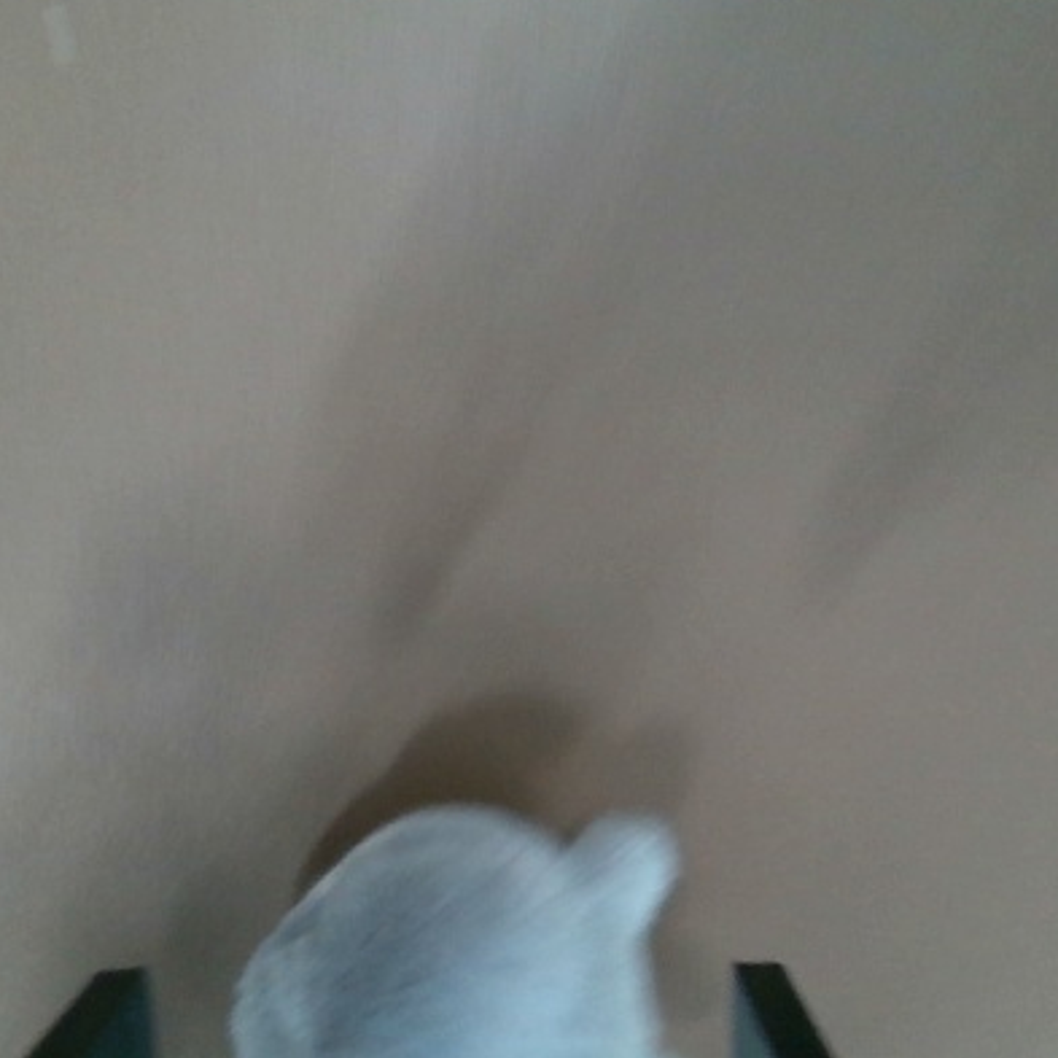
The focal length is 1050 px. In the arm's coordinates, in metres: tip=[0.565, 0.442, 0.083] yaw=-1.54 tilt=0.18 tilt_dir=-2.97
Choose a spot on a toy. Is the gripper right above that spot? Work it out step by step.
Toy: pixel (456, 1024)
Going straight down, the gripper lands at: (445, 957)
Error right in the image ≈ 0.002 m
Error up in the image ≈ -0.009 m
Image right, in the arm's axes = (cos(yaw), sin(yaw)) = (cos(-1.54), sin(-1.54)) = (0.031, -1.000)
Image up, in the arm's axes = (-sin(yaw), cos(yaw)) = (1.000, 0.031)
Move = error right * image right + error up * image up = 0.002 * (0.031, -1.000) + (-0.009) * (1.000, 0.031) = (-0.009, -0.002) m
New position = tip + move = (0.565, 0.442) + (-0.009, -0.002) = (0.556, 0.440) m
Distance to move = sqrt((-0.009)^2 + (-0.002)^2) = 0.009 m
Lined up (within 0.02 m)? 0.009 < 0.02, so yes
